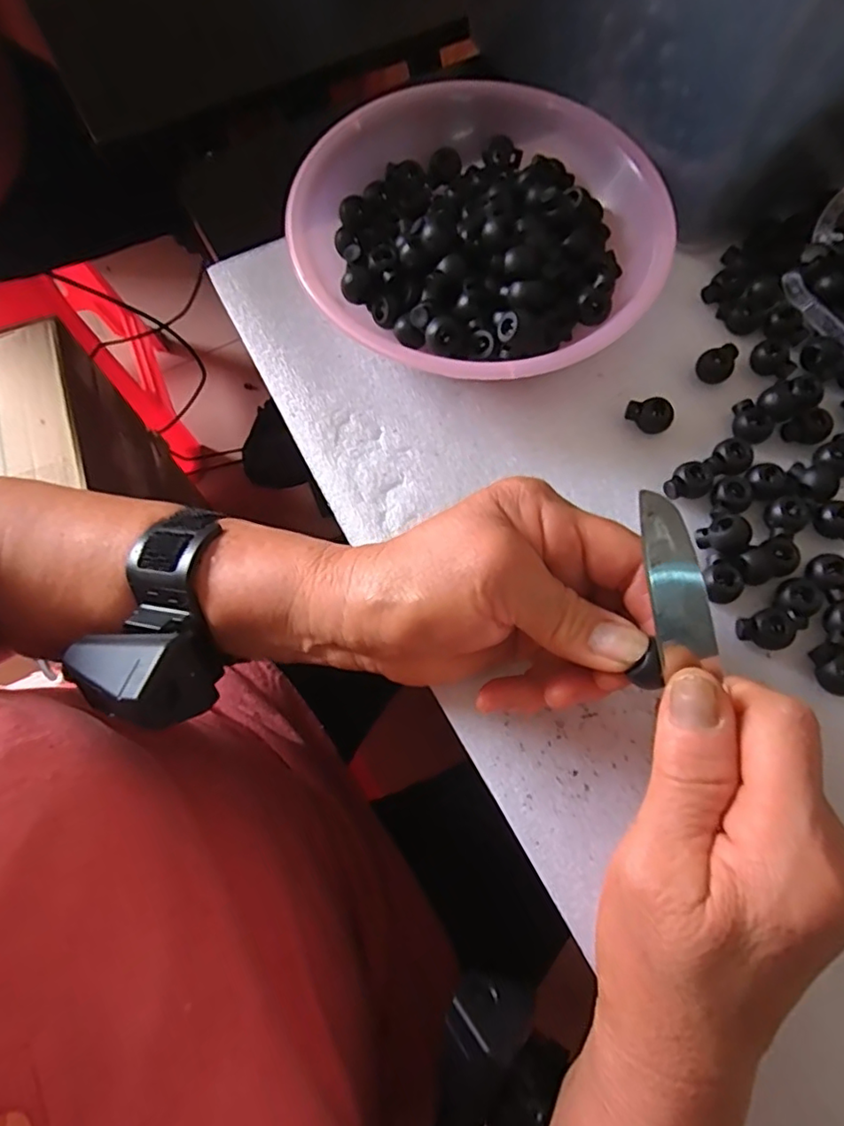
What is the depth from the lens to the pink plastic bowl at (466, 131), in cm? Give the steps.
Edge pixels: (285, 230), (676, 230)
Physical span across the view ≈ 20.8 cm
Span in pixels = 676 − 285 = 391 px
Focal length ≈ 580 px
Depth = focal length × physical span / span in pixels = 580 × 20.8 / 391 = 30.9 cm
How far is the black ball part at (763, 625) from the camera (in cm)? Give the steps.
Edge pixels: (735, 627), (798, 627)
Physical span across the view ≈ 2.8 cm
Span in pixels = 798 − 735 = 63 px
Depth = focal length × physical span / span in pixels = 580 × 2.8 / 63 = 25.8 cm
